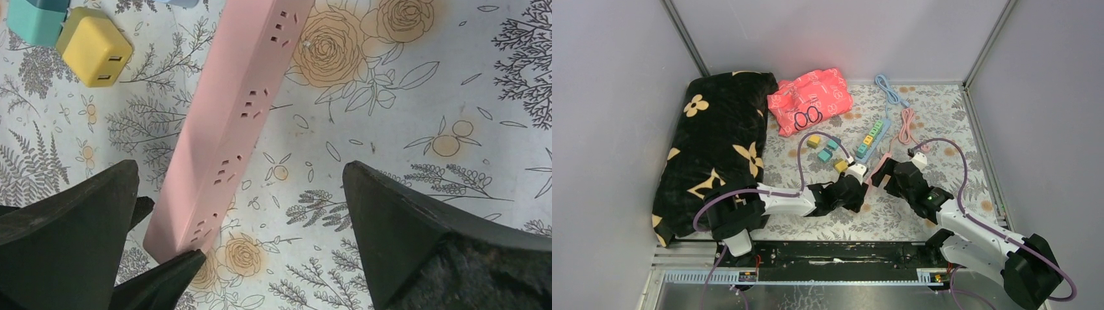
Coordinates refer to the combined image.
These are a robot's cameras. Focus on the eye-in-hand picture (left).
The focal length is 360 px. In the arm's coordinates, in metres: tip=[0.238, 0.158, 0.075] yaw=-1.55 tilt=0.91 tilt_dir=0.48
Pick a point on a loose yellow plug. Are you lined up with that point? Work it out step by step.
Loose yellow plug: at (93, 46)
Spot straight below the gripper: (302, 147)
Error right in the image ≈ -0.140 m
Error up in the image ≈ 0.064 m
Image right, in the arm's axes = (cos(yaw), sin(yaw)) = (cos(-1.55), sin(-1.55)) = (0.021, -1.000)
Image up, in the arm's axes = (-sin(yaw), cos(yaw)) = (1.000, 0.021)
Move = error right × image right + error up × image up = -0.140 × (0.021, -1.000) + 0.064 × (1.000, 0.021) = (0.061, 0.141) m
New position = tip + move = (0.238, 0.158) + (0.061, 0.141) = (0.299, 0.299) m
Distance to move = √(0.061² + 0.141²) = 0.154 m
Lined up (within 0.02 m)? 0.154 ≥ 0.02, so no
